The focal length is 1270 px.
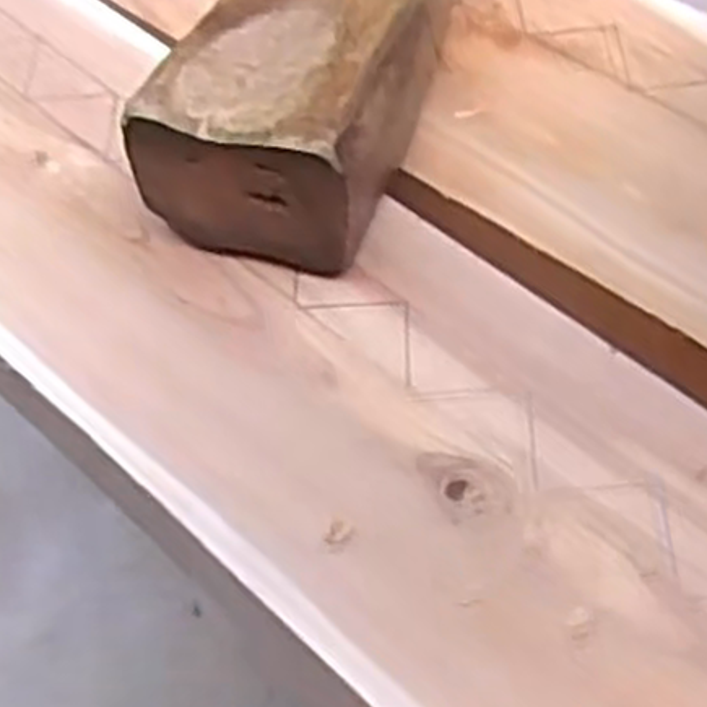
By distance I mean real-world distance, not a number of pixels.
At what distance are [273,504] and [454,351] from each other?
64mm

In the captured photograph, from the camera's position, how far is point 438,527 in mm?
314

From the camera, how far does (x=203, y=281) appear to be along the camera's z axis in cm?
37.1

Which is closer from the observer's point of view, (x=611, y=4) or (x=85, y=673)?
(x=611, y=4)

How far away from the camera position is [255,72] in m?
0.358

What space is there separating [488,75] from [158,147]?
0.123m

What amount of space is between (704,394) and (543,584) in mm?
72

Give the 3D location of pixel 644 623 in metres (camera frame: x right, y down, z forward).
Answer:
(0.068, 0.063, 0.291)

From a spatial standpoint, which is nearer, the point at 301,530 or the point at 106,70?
the point at 301,530

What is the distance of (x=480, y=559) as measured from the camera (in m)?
0.307

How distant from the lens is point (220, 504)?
324 mm

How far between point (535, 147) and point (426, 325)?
3.14 inches

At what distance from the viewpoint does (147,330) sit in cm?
36.1

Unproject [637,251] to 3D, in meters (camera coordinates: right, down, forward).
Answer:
(0.083, -0.030, 0.362)

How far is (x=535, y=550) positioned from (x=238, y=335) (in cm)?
10.6

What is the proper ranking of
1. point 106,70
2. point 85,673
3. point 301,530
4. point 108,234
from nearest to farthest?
point 301,530 → point 108,234 → point 106,70 → point 85,673

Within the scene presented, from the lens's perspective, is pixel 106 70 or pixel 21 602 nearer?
pixel 106 70

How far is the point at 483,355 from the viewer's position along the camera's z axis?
1.121 ft

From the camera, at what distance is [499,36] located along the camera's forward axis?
1.399 ft

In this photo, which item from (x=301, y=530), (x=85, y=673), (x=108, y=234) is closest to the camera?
(x=301, y=530)

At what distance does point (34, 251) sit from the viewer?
0.385 metres

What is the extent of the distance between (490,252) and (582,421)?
0.066 meters

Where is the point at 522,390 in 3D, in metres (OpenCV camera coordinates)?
(0.045, 0.010, 0.333)
